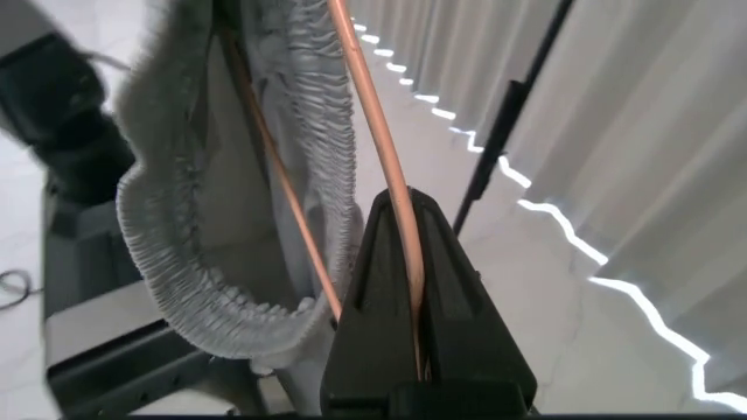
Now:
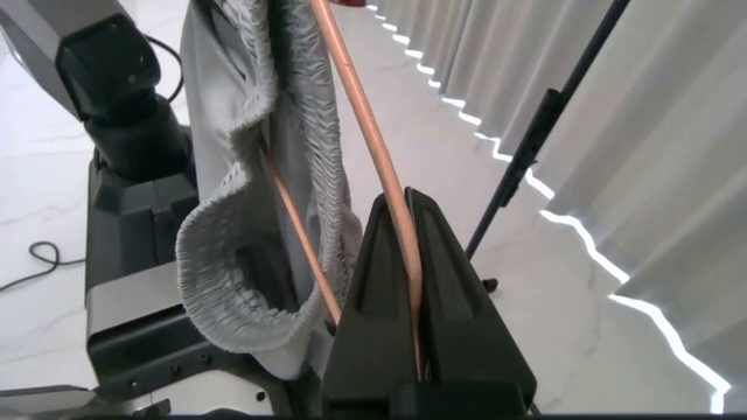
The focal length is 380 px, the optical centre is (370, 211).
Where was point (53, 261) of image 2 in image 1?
[23, 291]
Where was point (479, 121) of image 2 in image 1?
[453, 116]
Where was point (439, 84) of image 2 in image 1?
[411, 81]
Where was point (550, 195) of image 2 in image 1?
[526, 184]
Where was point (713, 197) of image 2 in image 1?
[679, 175]
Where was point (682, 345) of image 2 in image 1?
[661, 321]
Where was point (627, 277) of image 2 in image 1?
[605, 259]
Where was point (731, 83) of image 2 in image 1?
[686, 64]
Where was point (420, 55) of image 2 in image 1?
[390, 53]
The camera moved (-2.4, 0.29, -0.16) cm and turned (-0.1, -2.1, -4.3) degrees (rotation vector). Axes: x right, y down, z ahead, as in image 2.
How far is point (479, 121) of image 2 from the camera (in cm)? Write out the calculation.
Same point in image 1: (453, 116)
Lens distortion: small
With the camera's turn undone = (453, 116) rotated by (0.1, 2.1, 4.3) degrees = (475, 122)
Parallax in x = 475 - 479 = -4 px, too small to triangulate
Estimated depth ≈ 189.6 cm
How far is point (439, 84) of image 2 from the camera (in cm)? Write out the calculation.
Same point in image 1: (411, 81)
Lens distortion: small
With the camera's turn undone = (411, 81) rotated by (0.1, 2.1, 4.3) degrees = (435, 84)
Parallax in x = 435 - 439 = -4 px, too small to triangulate
Estimated depth ≈ 208.1 cm
